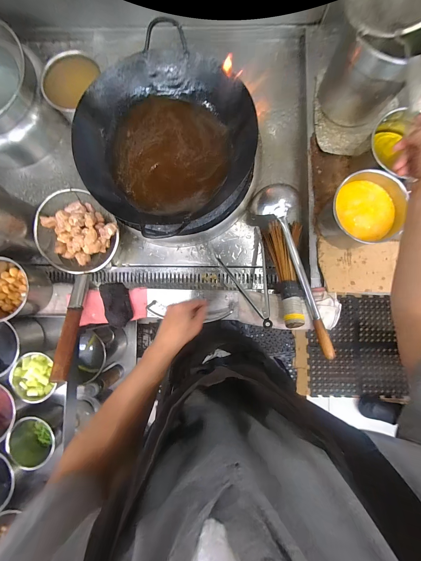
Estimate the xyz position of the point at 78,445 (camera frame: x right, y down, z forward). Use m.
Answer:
(-0.180, 0.226, 0.314)

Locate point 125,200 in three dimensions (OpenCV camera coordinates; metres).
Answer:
(-0.210, -0.199, 0.568)

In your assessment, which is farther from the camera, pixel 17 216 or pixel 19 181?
pixel 19 181

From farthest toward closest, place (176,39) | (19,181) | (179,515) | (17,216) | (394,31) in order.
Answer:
(19,181) → (17,216) → (176,39) → (394,31) → (179,515)

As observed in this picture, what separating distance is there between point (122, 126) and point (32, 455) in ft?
2.90

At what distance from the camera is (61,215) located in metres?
0.62

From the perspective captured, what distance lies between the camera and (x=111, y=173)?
583 millimetres

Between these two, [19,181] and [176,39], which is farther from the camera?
[19,181]

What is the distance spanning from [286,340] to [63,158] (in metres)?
1.33

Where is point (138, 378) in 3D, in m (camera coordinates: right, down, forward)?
(-0.117, 0.158, 0.372)

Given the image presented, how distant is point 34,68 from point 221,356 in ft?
3.05

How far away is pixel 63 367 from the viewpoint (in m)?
0.53

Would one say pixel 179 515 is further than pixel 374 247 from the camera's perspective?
No

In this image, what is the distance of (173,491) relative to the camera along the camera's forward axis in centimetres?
18.7

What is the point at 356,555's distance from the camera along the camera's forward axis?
132 mm

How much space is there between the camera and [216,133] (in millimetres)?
593

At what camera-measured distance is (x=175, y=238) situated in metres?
0.73

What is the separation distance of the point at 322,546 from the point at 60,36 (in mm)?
1275

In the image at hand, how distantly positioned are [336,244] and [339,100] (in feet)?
1.22

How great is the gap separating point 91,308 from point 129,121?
1.675 feet

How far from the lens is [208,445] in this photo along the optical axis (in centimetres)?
22.9

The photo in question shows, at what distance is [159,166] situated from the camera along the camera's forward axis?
0.59 metres

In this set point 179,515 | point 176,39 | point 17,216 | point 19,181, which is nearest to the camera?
point 179,515
